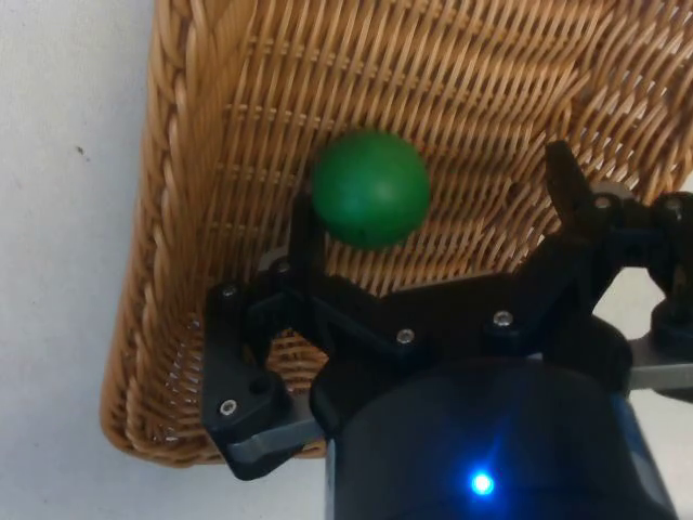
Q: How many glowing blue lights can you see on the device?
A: Just one
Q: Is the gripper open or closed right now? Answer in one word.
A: Open
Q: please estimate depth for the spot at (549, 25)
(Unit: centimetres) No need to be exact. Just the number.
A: 25
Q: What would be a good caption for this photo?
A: A black robotic gripper reaches into a woven basket with a green ball inside.
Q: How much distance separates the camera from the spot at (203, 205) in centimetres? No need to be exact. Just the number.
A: 25
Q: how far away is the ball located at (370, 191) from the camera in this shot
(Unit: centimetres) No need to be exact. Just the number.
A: 23
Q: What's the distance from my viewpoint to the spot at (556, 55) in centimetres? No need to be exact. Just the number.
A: 26
